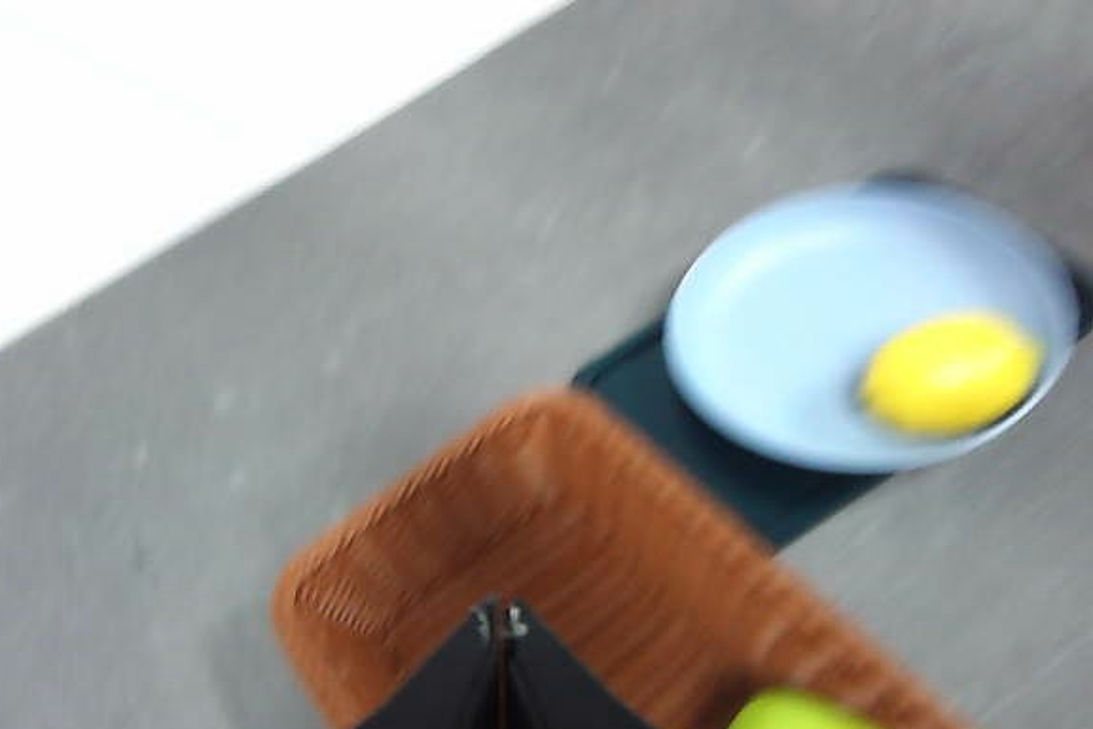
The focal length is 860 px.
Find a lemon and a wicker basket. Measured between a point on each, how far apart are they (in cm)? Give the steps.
Lemon: at (951, 373), depth ≈ 41.4 cm
Wicker basket: at (548, 506), depth ≈ 48.0 cm
Gap in the image plane ≈ 20.1 cm
Depth gap = 48.0 - 41.4 = 6.6 cm
Distance = √(gap in the image plane² + depth gap²) = √(20.1² + 6.6²) = 21.2 cm
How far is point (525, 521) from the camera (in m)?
0.478
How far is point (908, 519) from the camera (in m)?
0.435
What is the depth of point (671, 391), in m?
0.509
